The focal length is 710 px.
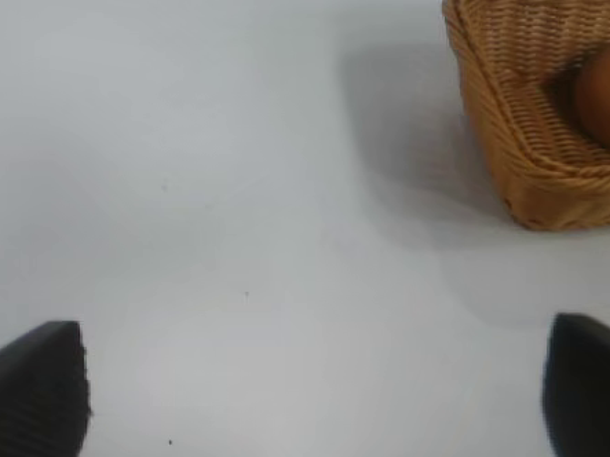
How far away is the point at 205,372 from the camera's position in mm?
396

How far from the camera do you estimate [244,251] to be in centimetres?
44.7

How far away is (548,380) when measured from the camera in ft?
0.403

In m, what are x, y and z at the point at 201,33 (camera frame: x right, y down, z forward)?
(-0.083, -0.158, 0.577)

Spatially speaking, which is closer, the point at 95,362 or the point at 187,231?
the point at 95,362

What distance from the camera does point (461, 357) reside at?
406mm

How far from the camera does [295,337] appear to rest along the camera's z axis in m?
0.410

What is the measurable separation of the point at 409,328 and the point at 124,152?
230mm

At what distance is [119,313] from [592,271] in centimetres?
29.0

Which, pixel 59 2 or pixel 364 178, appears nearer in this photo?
pixel 364 178

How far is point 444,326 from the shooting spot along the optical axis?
41.8 centimetres

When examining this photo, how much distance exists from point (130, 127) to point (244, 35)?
0.132m

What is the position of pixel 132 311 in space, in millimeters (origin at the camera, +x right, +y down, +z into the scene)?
(-100, 48, 418)

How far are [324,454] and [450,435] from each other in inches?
2.68

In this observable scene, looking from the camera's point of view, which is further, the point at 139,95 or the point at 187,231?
the point at 139,95

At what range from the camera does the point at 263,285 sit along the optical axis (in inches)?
16.98

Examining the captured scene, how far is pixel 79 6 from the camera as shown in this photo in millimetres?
592

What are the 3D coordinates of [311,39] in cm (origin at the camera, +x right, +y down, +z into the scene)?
(0.6, -15.4, 57.7)

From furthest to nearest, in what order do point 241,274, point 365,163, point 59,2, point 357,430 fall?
point 59,2, point 365,163, point 241,274, point 357,430

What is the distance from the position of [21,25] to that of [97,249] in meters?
0.238

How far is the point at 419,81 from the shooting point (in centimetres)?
55.0

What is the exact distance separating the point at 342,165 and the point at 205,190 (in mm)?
96

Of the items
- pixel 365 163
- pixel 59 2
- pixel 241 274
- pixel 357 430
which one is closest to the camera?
pixel 357 430
